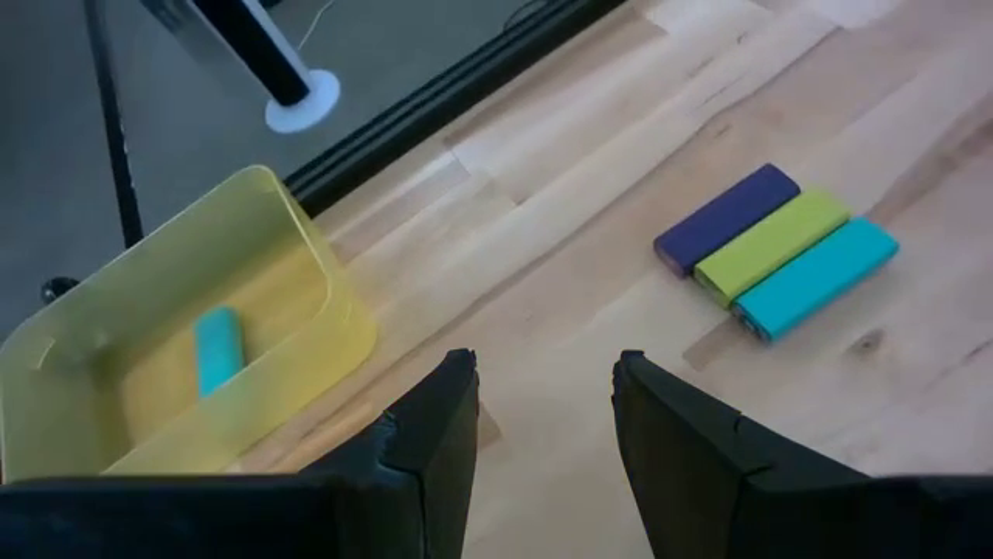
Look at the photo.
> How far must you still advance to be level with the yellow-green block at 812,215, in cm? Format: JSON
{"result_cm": 15.0}
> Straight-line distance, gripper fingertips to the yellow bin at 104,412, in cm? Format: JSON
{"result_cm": 33.8}
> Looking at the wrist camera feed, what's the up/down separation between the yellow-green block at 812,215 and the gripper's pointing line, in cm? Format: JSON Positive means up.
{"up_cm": 0.3}
